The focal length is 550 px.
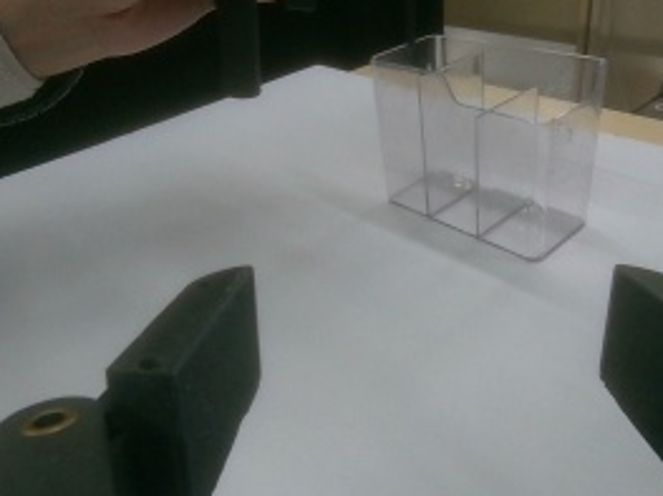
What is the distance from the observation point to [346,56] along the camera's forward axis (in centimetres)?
121.3

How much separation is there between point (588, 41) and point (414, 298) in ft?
5.356

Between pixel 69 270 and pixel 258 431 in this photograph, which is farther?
pixel 69 270

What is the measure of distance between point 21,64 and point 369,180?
22.9 centimetres

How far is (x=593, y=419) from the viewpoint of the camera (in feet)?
0.713

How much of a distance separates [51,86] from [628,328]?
34.3cm

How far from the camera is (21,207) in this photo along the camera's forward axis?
473 millimetres

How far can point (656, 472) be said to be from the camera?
194mm

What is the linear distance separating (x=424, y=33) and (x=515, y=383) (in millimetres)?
1291

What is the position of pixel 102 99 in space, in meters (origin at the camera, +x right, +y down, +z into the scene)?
(-0.331, -0.216, 0.837)

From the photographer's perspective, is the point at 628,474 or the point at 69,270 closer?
the point at 628,474

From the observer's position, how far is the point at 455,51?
1.162 ft

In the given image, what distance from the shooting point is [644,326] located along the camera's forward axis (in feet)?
0.278

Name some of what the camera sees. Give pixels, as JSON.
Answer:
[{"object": "clear plastic organizer", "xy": [492, 147]}]

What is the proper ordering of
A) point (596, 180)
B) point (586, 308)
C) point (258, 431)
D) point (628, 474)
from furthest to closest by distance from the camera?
point (596, 180) → point (586, 308) → point (258, 431) → point (628, 474)

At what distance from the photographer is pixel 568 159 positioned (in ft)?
0.942

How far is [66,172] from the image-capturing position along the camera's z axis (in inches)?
20.58

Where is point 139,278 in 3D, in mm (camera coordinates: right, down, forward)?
(-121, 20, 361)
